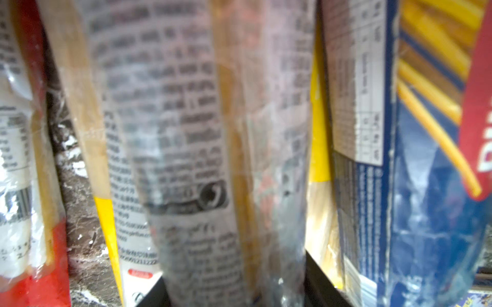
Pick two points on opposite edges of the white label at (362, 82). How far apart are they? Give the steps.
Physical size ≈ 2.2 cm
Endpoints: (329, 82), (384, 83)
Size in pixels = √((384 − 329)² + (83 − 82)²) = 55 px
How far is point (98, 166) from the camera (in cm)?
9.3
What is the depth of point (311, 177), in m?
0.102
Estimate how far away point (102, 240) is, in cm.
14.8
